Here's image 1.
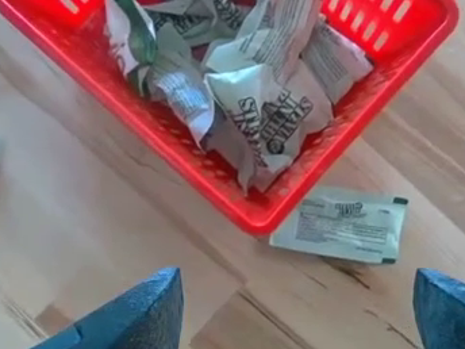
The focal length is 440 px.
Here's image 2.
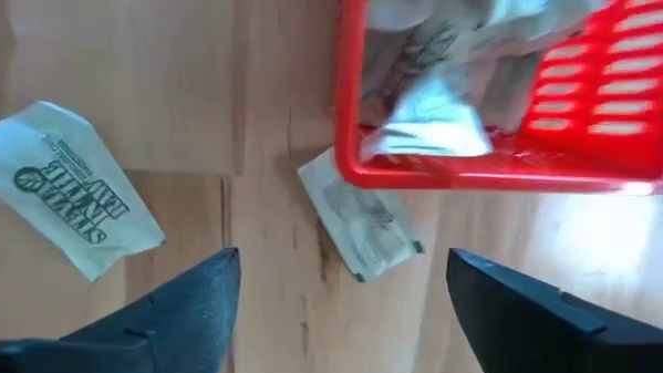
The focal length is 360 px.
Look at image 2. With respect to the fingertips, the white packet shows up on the left side of the frame.
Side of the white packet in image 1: right.
